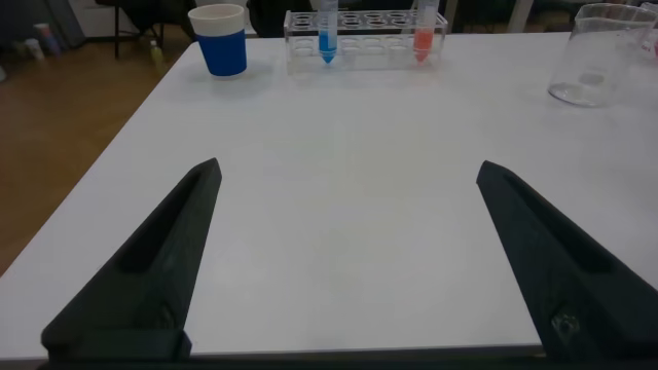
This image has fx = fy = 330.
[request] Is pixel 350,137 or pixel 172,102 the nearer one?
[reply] pixel 350,137
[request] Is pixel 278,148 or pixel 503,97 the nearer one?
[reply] pixel 278,148
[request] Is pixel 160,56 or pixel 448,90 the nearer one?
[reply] pixel 448,90
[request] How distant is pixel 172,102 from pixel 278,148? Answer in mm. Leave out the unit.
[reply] 191
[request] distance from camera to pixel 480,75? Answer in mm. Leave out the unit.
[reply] 505
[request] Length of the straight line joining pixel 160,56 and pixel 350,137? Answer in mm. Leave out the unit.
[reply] 2217
